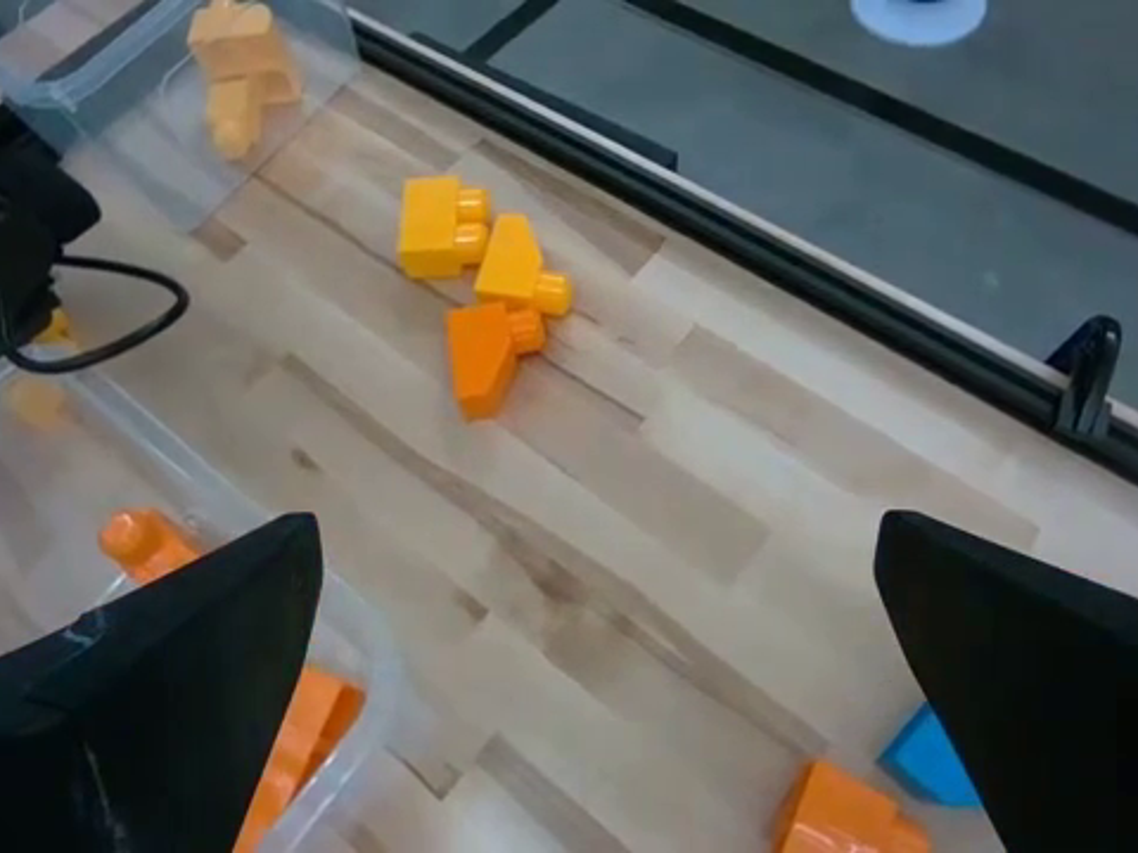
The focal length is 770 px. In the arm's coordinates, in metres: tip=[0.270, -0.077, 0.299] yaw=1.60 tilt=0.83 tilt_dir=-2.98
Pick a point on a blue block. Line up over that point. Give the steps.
Blue block: pixel (918, 759)
Where the gripper would land: (654, 735)
Offset right in the picture ≈ 0.118 m
Offset up in the picture ≈ -0.013 m
Picture right, in the arm's axes = (cos(yaw), sin(yaw)) = (cos(1.60), sin(1.60)) = (-0.029, 1.000)
Picture up, in the arm's axes = (-sin(yaw), cos(yaw)) = (-1.000, -0.029)
Move = offset right × picture right + offset up × picture up = 0.118 × (-0.029, 1.000) + (-0.013) × (-1.000, -0.029) = (0.010, 0.118) m
Goal = tip + move = (0.270, -0.077) + (0.010, 0.118) = (0.280, 0.041) m
Distance to move = √(0.010² + 0.118²) = 0.118 m
Already lined up (within 0.02 m)? 0.118 ≥ 0.02, so no
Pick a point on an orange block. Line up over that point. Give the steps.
Orange block: pixel (496, 332)
Where the gripper would land: (654, 735)
Offset right in the picture ≈ -0.080 m
Offset up in the picture ≈ 0.225 m
Picture right, in the arm's axes = (cos(yaw), sin(yaw)) = (cos(1.60), sin(1.60)) = (-0.029, 1.000)
Picture up, in the arm's axes = (-sin(yaw), cos(yaw)) = (-1.000, -0.029)
Move = offset right × picture right + offset up × picture up = -0.080 × (-0.029, 1.000) + 0.225 × (-1.000, -0.029) = (-0.223, -0.087) m
Goal = tip + move = (0.270, -0.077) + (-0.223, -0.087) = (0.047, -0.164) m
Distance to move = √((-0.223)² + (-0.087)²) = 0.239 m
Already lined up (within 0.02 m)? 0.239 ≥ 0.02, so no
